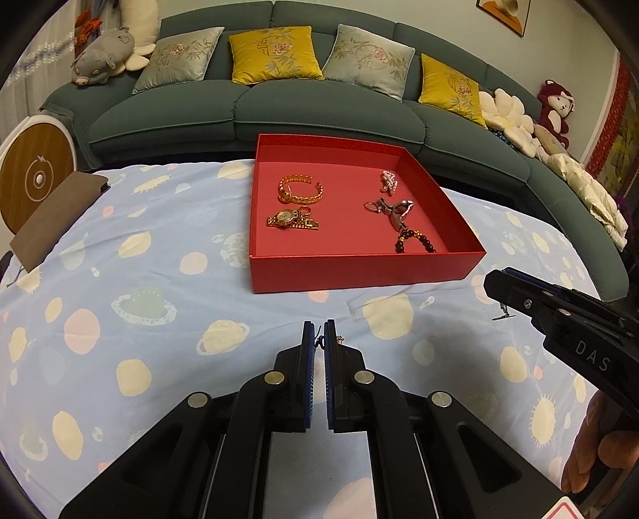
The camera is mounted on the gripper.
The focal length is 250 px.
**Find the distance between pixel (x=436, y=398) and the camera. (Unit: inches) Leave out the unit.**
2.4

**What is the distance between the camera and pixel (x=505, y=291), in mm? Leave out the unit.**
120

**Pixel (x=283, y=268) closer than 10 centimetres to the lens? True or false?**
False.

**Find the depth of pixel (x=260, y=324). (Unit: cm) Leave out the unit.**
19.6

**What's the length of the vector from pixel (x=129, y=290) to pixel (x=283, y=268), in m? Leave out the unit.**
0.160

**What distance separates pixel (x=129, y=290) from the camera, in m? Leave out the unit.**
0.188

